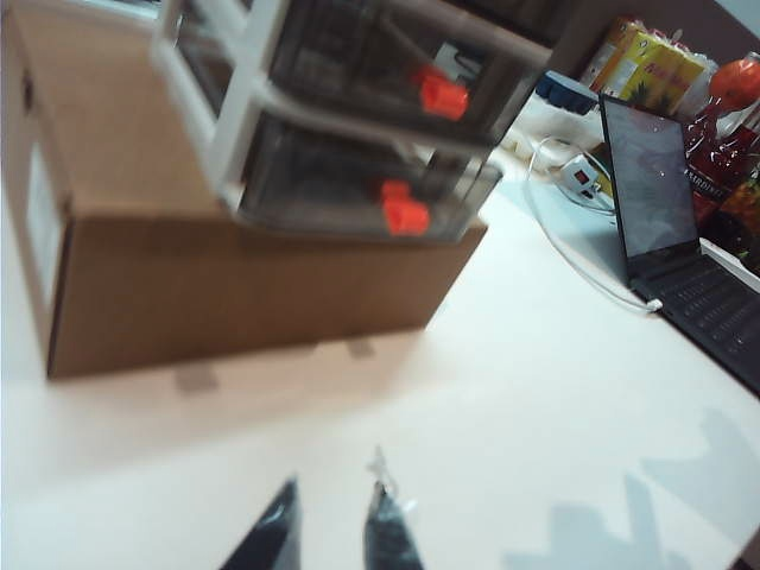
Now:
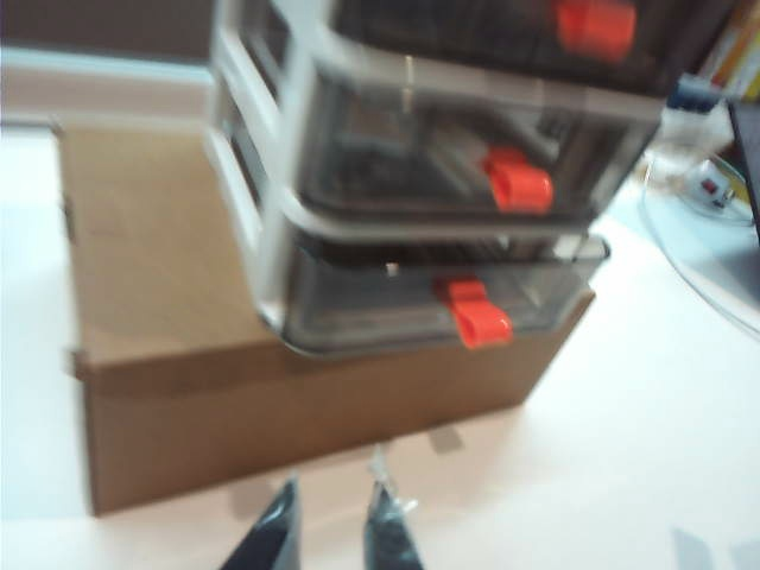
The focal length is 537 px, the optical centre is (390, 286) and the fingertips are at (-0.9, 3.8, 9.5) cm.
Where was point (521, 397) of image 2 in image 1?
[424, 321]
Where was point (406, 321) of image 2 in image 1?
[345, 212]
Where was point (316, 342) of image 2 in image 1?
[271, 220]
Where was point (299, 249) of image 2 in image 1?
[263, 128]
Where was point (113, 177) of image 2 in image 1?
[67, 62]
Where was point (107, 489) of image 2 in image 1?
[66, 352]
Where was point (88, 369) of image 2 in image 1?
[71, 212]
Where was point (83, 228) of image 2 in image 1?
[48, 99]
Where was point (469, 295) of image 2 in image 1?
[398, 193]
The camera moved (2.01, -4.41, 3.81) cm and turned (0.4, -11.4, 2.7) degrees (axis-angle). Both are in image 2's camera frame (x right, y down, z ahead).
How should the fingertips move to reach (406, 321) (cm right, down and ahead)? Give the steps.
Same point in image 1: (345, 212)
Lens distortion: small
Without the rotation = (345, 212) rotated by (-0.4, 11.4, -2.7) degrees = (449, 215)
Parallax in y = 215 - 321 = -106 px
Pixels from centre = 215 - 286 = -71 px
Depth = (focal length × move down - pixels from centre × move ahead) / parallax = (537 × (-4.41) - (-71) × 3.81) / (-106) = (-2368.17 - (-270.51)) / (-106) = -2097.66 / (-106) = 19.8 cm
Right of the camera = (x - centre x) × depth / focal length = (406 - 390) × 19.8 / 537 = 0.6 cm
Down from the camera = (y - centre y) × depth / focal length = (321 - 286) × 19.8 / 537 = 1.3 cm
Offset = (right, down, depth) - fingertips = (0.6, 1.3, 19.8) - (-0.9, 3.8, 9.5) = (1.5, -2.5, 10.3) cm
Between the fingers? no
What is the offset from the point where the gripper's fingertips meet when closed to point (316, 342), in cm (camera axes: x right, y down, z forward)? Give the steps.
Same point in image 1: (271, 220)
Lens distortion: small
Without the rotation = (271, 220) rotated by (-0.4, 11.4, -2.7) degrees = (377, 228)
Parallax in y = 228 - 342 = -114 px
Pixels from centre = 228 - 286 = -58 px
Depth = (focal length × move down - pixels from centre × move ahead) / parallax = (537 × (-4.41) - (-58) × 3.81) / (-114) = (-2368.17 - (-220.98)) / (-114) = -2147.19 / (-114) = 18.8 cm
Right of the camera = (x - centre x) × depth / focal length = (316 - 390) × 18.8 / 537 = -2.6 cm
Down from the camera = (y - centre y) × depth / focal length = (342 - 286) × 18.8 / 537 = 2.0 cm
Offset = (right, down, depth) - fingertips = (-2.6, 2.0, 18.8) - (-0.9, 3.8, 9.5) = (-1.7, -1.8, 9.3) cm
Between the fingers? no
